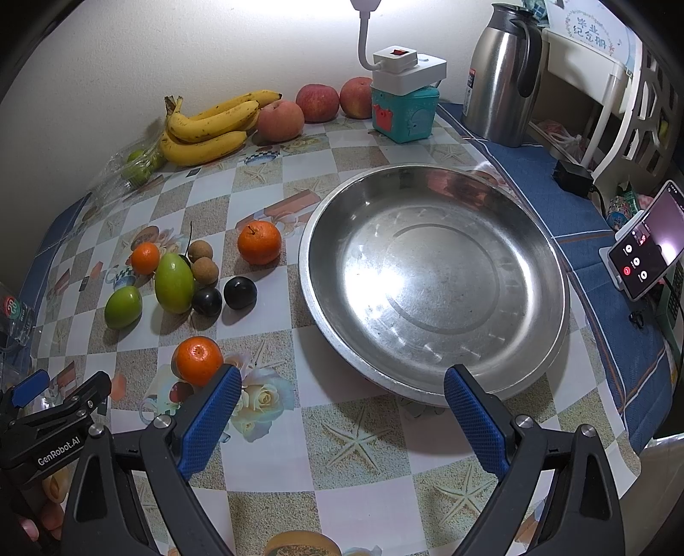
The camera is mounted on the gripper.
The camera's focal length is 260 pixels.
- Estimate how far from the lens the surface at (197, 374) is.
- approximately 160mm
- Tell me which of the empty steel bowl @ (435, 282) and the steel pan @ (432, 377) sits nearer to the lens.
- the steel pan
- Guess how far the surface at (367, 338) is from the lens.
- approximately 190mm
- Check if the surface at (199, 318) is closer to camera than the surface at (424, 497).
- no
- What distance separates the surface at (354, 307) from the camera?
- approximately 204mm
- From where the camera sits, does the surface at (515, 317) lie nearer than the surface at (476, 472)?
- no
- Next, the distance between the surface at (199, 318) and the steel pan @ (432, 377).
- approximately 198mm
